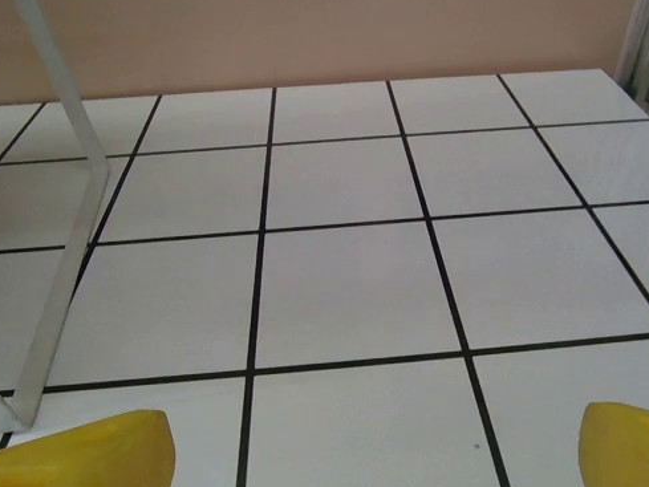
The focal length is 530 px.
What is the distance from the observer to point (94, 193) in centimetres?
35.6

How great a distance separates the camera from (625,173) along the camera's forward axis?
33.8 centimetres

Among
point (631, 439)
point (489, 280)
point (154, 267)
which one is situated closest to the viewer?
point (631, 439)

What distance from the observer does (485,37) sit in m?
0.449

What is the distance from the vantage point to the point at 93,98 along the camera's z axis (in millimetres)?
483

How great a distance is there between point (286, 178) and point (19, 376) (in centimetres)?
18.9

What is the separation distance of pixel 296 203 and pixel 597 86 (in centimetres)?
29.1

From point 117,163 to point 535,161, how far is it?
0.297 metres

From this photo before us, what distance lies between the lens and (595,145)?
36.5cm

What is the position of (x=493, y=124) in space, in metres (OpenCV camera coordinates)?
(0.130, -0.092, 0.395)

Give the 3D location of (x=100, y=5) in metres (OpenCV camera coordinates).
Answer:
(-0.178, -0.189, 0.428)

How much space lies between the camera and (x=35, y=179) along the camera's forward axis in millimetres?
377

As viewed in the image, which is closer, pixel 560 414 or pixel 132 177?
pixel 560 414

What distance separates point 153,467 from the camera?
0.089 meters

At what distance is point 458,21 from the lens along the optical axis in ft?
1.443

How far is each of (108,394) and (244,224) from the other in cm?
12.4

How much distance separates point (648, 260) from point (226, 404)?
0.764ft

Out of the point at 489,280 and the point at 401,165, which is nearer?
the point at 489,280

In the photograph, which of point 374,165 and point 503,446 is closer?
point 503,446

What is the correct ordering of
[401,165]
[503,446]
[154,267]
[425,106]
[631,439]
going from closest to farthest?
[631,439] → [503,446] → [154,267] → [401,165] → [425,106]

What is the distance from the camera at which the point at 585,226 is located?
30.0cm

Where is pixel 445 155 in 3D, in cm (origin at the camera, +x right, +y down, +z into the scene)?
(8.6, -6.2, 36.5)

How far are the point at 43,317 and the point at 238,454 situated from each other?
5.28 inches
